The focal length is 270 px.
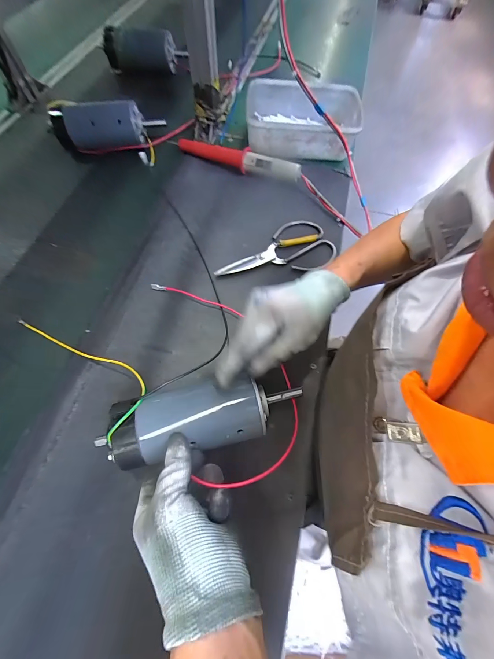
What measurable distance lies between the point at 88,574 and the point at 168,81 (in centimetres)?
106.6

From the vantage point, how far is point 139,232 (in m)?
0.47

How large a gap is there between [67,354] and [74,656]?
30.9 cm

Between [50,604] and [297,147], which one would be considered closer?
[50,604]

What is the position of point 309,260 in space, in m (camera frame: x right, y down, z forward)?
(0.104, -0.115, 0.448)

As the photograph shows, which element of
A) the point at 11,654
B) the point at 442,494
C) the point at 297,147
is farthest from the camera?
the point at 297,147

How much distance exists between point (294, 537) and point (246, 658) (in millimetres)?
159

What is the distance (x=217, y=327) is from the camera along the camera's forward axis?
0.39 meters

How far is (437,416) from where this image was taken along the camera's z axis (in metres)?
0.14

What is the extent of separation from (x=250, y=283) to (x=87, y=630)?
435 mm

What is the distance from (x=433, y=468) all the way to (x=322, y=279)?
187 millimetres

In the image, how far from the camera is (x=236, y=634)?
162mm

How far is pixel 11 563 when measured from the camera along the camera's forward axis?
0.908 feet

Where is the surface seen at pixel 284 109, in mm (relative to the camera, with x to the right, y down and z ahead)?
(85, -491, 600)

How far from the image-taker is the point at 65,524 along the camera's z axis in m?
0.29

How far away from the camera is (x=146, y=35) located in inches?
25.97

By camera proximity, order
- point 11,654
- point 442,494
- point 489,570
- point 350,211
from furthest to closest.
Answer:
point 350,211
point 11,654
point 442,494
point 489,570

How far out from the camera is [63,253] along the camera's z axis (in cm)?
46.6

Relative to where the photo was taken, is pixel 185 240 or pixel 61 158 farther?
pixel 61 158

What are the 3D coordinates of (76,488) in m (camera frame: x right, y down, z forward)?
(-0.195, 0.181, 0.307)

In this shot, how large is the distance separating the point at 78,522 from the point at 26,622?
84mm

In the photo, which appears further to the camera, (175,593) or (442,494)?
(175,593)

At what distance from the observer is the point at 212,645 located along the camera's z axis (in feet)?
0.51
